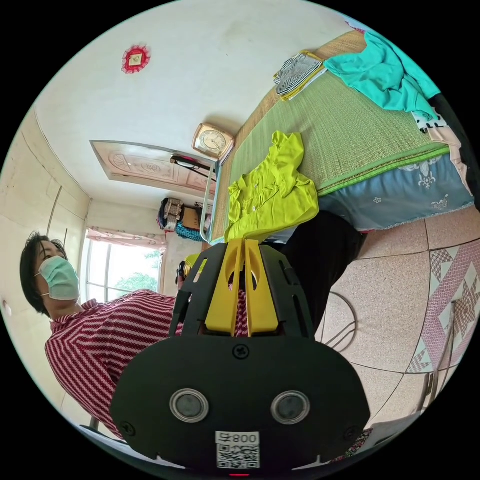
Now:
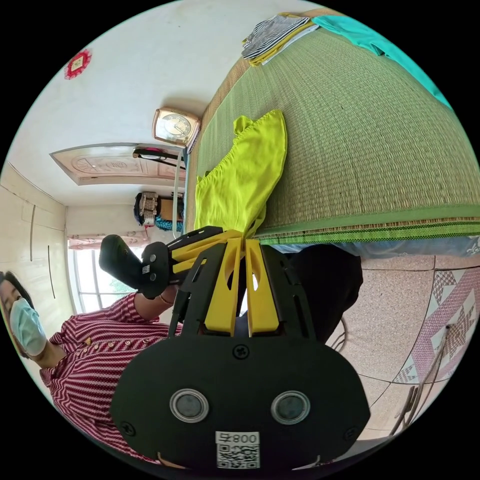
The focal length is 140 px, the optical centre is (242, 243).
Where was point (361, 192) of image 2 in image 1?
[341, 167]
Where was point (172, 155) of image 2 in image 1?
[205, 166]
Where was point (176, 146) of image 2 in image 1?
[209, 159]
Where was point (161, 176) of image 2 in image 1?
[189, 185]
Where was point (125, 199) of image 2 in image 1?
[150, 203]
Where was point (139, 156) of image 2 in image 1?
[176, 162]
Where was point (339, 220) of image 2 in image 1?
[332, 181]
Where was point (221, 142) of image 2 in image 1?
[256, 155]
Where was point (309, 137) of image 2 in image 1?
[317, 148]
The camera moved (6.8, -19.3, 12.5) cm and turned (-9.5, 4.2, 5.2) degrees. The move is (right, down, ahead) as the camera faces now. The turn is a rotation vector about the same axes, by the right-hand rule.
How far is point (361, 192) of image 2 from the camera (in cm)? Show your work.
Match in image 1: (341, 167)
Lens distortion: too large to triangulate
Depth by eye ≈ 12.5 cm
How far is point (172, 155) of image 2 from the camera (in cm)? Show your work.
Match in image 1: (205, 166)
Lens distortion: too large to triangulate
Depth by eye ≈ 110.0 cm
